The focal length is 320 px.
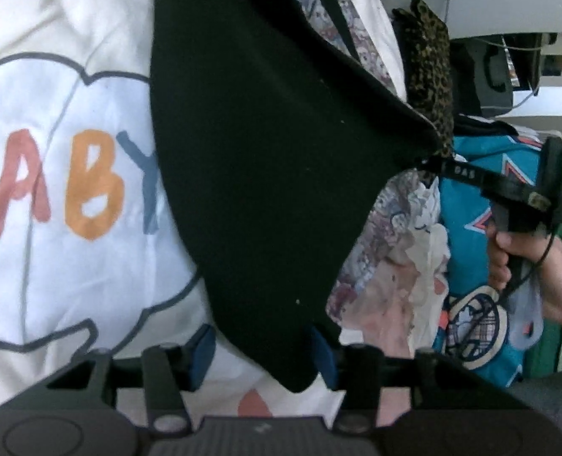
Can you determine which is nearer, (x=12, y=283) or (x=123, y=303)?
(x=12, y=283)

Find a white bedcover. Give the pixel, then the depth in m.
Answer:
[33,184], 0.092 m

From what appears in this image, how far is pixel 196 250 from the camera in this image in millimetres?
158

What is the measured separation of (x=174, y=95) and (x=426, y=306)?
0.554 m

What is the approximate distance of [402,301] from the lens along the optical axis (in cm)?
43.9

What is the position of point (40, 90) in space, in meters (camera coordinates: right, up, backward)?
(-0.096, 0.059, -0.088)

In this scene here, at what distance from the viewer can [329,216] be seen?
239mm

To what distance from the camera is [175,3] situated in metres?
0.139

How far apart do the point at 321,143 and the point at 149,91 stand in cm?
13.6

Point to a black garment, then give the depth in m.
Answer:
[265, 150], 0.190 m

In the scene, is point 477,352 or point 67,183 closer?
point 67,183

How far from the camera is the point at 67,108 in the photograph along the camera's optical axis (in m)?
0.102

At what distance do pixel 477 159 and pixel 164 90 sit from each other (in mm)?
635

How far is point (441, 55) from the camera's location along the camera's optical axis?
1.521 feet

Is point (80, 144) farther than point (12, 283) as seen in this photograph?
Yes

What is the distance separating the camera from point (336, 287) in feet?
0.900

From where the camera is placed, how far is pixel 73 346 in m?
0.097

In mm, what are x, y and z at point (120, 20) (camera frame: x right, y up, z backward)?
(-78, 108, -116)

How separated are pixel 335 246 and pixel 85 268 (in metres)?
0.183
